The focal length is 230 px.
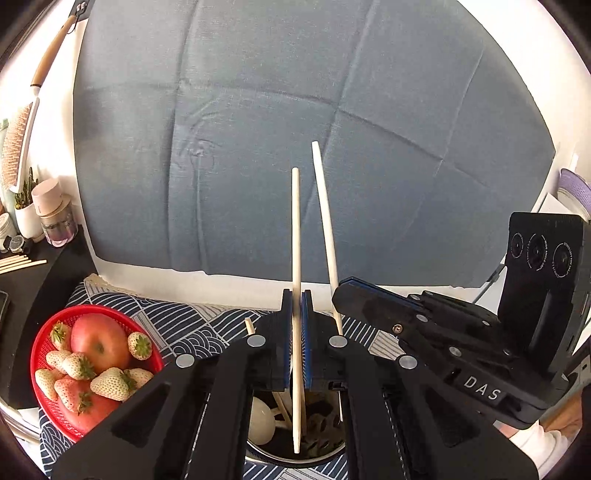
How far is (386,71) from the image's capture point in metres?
0.215

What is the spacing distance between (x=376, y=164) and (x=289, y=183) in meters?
0.128

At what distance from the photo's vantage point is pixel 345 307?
0.116m

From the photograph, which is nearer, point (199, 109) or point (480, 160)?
point (199, 109)

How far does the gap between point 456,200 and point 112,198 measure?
60.4 centimetres

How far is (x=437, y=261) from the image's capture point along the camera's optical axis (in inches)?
18.47

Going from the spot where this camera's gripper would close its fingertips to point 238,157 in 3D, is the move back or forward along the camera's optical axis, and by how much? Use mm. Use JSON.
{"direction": "forward", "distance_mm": 135}

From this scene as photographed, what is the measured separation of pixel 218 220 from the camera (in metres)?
0.318

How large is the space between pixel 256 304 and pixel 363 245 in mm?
213

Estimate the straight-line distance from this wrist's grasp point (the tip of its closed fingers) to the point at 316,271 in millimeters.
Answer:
291

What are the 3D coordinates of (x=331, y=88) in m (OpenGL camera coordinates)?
(0.043, 0.181, -0.225)

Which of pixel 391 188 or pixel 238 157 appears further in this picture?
pixel 391 188

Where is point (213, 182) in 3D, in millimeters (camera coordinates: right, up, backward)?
(-107, 76, -281)

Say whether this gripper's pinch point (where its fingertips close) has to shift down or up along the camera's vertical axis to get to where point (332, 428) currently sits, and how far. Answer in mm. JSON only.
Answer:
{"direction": "down", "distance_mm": 139}

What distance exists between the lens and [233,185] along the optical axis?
0.943ft

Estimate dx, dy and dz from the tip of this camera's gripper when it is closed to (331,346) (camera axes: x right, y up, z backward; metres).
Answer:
(0.013, -0.004, 0.055)

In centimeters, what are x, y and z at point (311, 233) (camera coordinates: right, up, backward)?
(2.7, 1.1, -35.7)

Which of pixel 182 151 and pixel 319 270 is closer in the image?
pixel 182 151

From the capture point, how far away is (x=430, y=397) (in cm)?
4.9

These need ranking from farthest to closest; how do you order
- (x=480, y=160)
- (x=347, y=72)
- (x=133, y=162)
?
(x=480, y=160) → (x=133, y=162) → (x=347, y=72)

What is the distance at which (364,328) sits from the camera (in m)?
0.385

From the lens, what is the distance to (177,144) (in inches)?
9.48

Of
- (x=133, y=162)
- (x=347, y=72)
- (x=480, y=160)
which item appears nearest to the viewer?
(x=347, y=72)

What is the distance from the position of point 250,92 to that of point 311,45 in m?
0.092

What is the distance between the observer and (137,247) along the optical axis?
1.055 ft

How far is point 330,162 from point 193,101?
19.2 cm

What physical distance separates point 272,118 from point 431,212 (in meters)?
0.322
